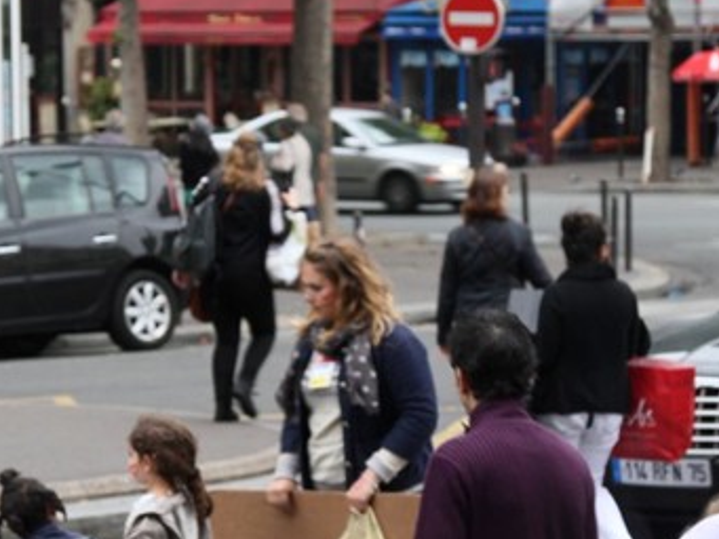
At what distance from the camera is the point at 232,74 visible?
6781 cm

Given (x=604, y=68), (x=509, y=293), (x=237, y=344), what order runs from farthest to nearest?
(x=604, y=68), (x=237, y=344), (x=509, y=293)

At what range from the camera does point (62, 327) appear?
24.3 meters

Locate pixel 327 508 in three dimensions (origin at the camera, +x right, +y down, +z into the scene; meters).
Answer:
(-0.10, 0.77, 9.52)

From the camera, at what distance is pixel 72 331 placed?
24522 mm

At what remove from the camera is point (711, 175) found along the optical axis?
57.0 m

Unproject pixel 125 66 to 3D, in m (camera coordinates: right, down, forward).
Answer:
(-4.39, -3.82, 55.58)

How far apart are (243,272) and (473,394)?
38.8 feet

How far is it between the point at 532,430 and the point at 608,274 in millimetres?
5892

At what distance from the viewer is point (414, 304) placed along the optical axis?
28.9 m

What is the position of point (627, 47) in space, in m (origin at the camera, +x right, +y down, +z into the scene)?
(5.88, -4.89, 65.66)

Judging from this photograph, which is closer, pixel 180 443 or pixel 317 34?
pixel 180 443

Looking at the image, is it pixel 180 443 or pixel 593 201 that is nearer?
pixel 180 443

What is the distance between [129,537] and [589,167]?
176ft

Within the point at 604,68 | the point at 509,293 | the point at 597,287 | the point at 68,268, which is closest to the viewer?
the point at 597,287

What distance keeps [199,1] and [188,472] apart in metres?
58.4

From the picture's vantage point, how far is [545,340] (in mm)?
12546

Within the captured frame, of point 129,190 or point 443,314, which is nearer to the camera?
point 443,314

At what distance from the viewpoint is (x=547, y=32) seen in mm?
64585

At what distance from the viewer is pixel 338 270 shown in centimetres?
984

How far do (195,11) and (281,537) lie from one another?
57869 mm

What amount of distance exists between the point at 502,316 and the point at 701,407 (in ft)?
22.0

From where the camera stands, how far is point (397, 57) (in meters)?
65.6
